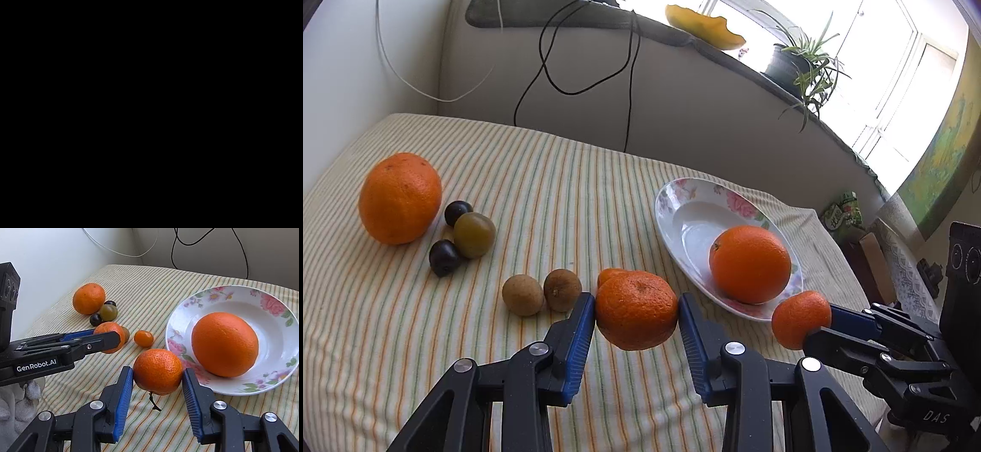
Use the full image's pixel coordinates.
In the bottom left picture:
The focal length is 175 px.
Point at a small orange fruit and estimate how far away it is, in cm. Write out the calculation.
Position in the image: (143, 338)
Endpoints: (134, 334), (153, 343)
Apparent size = sqrt((153 - 134)^2 + (343 - 334)^2) = 21 px
True size: about 3.0 cm
Distance from the camera = focal length * true size / apparent size = 175 * 3.0 / 21 = 25.0 cm
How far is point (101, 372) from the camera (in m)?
0.233
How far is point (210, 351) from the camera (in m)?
0.159
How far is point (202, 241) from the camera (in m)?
0.485
